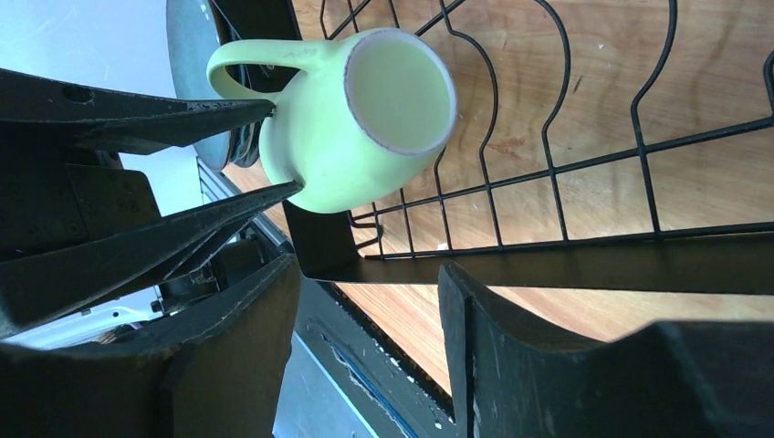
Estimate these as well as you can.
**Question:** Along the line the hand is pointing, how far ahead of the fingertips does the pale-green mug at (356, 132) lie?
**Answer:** roughly 0.042 meters

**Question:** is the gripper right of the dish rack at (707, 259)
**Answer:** no

